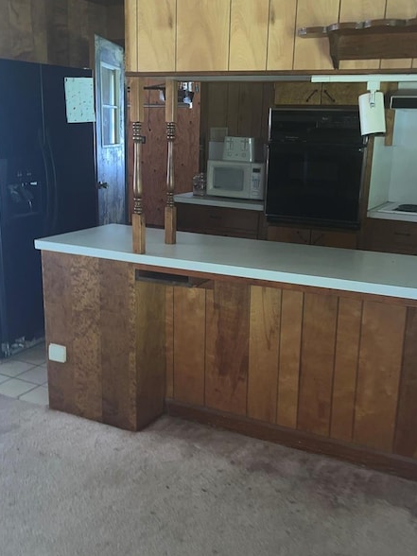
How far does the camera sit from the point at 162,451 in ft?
8.58

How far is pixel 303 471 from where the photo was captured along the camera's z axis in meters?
2.49

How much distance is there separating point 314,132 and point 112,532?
3017mm

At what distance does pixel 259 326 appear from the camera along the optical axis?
266 centimetres

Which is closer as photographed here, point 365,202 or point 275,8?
point 275,8

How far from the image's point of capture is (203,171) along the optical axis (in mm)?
5215

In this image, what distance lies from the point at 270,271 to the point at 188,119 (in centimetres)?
311

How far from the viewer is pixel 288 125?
4251 mm

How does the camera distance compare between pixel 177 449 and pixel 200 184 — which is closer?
pixel 177 449

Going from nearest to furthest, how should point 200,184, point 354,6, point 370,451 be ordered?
point 354,6, point 370,451, point 200,184

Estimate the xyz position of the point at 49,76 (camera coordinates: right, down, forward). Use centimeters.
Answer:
(-98, -124, 369)

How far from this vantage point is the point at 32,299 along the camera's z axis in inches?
150

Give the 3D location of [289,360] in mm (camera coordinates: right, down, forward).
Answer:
(359, 365, 2616)

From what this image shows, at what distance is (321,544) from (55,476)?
3.55 ft

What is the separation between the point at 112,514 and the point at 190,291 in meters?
1.04

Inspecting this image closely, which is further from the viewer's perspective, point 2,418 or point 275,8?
point 2,418

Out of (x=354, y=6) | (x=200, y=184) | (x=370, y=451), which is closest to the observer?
(x=354, y=6)

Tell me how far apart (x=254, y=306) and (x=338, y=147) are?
6.17 ft

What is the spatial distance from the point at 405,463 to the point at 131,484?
3.67ft

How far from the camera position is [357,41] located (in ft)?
6.43

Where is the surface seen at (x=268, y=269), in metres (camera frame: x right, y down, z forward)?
(0.23, -0.03, 2.31)

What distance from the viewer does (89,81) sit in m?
4.02

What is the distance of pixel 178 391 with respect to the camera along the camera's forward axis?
2.93m
